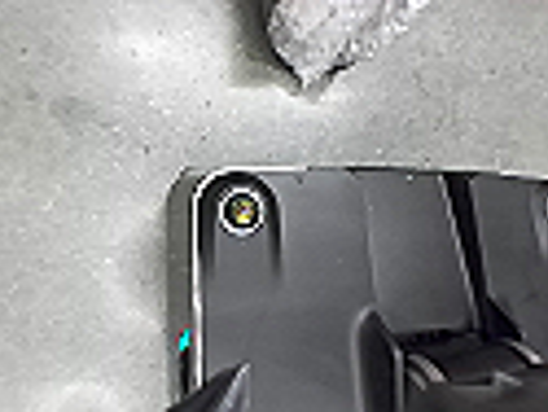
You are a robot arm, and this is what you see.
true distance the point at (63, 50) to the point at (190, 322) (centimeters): 55.0
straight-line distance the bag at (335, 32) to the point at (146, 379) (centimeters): 71.6
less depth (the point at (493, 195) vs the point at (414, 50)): point at (493, 195)
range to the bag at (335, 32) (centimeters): 73.0
